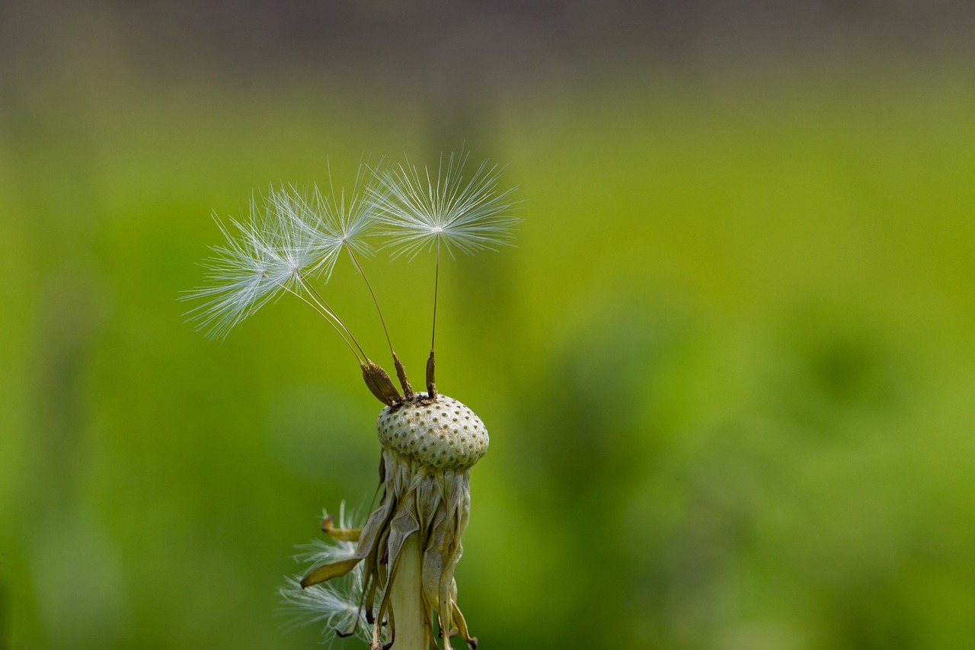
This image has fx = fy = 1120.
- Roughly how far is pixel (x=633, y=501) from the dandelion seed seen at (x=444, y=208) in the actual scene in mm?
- approximately 49 mm
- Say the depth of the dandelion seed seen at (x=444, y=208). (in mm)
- approximately 96 mm
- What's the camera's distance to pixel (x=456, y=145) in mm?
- approximately 126 mm
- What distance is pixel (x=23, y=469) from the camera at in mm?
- approximately 129 mm
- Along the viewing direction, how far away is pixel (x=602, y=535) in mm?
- approximately 128 mm
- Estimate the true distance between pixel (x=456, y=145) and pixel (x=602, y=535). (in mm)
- approximately 47 mm
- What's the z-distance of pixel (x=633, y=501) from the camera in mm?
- approximately 128 mm
